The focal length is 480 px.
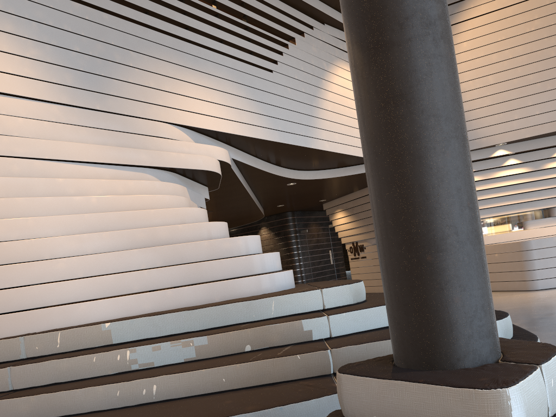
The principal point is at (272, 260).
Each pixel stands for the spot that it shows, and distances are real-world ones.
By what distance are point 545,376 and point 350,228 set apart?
11930mm

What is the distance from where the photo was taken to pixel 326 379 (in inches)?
120

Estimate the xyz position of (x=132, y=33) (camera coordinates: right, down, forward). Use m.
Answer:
(-1.49, -2.41, 5.08)

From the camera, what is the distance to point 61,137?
14.2 feet

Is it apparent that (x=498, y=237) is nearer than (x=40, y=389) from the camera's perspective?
No

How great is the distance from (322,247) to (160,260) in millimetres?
10812

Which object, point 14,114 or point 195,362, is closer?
point 195,362

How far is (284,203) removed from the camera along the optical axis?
41.5 feet

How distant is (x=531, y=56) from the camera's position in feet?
27.4

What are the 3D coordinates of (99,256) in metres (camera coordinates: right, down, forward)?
(-1.37, -0.03, 3.80)

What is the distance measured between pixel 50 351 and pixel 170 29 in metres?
3.95

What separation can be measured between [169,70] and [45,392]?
3.82 meters

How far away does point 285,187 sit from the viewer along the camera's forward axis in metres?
9.96

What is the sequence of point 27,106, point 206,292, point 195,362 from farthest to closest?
point 27,106 > point 206,292 > point 195,362

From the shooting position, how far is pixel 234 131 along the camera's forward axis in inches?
243

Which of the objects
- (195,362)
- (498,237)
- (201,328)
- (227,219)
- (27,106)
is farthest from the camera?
(227,219)

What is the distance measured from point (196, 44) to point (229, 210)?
5319 mm

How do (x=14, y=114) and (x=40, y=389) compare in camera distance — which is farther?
(x=14, y=114)

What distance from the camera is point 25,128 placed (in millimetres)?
4081

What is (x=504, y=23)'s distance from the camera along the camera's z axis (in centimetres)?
849

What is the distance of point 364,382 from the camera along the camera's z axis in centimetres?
168

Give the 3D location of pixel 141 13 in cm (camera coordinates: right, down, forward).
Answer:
(-142, -269, 522)

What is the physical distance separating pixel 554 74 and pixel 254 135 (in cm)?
557
